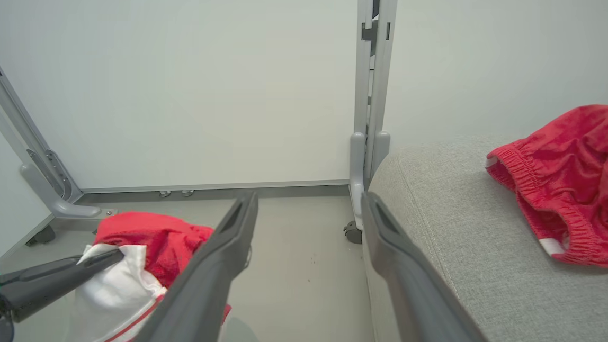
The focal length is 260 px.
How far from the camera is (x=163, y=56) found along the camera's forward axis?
0.638 metres

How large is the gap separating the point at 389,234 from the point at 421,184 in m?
0.297

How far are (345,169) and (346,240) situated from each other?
8.45 inches

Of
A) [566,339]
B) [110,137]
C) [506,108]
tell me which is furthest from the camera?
[110,137]

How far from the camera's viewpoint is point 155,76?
0.665m

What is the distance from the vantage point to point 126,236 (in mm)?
224

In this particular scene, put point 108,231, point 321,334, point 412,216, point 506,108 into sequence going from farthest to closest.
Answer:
point 506,108
point 321,334
point 412,216
point 108,231

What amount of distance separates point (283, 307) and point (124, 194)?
78.4 cm

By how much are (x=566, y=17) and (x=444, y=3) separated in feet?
0.916

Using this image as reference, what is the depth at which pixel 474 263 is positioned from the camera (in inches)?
9.43

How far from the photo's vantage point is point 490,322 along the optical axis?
7.83 inches

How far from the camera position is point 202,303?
0.063m

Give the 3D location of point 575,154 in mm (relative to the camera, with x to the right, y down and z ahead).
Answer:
(248, -15, 231)

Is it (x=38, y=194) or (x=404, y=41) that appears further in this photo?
(x=38, y=194)

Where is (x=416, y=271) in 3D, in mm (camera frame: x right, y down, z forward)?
(31, 28, 71)

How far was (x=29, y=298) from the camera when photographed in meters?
0.173

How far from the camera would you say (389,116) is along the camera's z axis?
27.54 inches

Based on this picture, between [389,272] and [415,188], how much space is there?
30.0 cm

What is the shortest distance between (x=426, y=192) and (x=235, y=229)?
309mm

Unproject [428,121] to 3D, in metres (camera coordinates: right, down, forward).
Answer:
(0.334, -0.132, 0.701)

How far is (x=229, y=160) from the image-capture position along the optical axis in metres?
0.793

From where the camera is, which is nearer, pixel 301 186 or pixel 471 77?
pixel 471 77

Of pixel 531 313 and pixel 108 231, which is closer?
pixel 531 313
